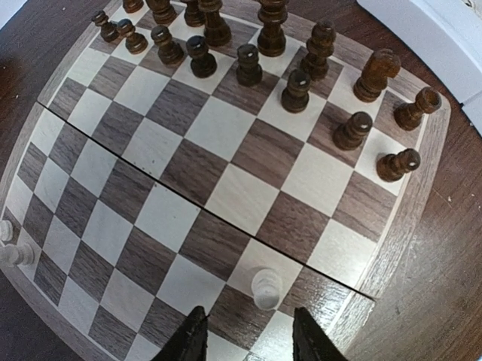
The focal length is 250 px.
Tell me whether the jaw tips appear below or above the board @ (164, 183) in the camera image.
Below.
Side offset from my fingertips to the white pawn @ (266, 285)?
0.7 cm right.
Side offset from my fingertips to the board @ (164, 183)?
4.8 cm left.
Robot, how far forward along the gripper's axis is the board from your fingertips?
6.1 cm.
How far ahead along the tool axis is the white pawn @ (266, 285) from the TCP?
1.9 cm.
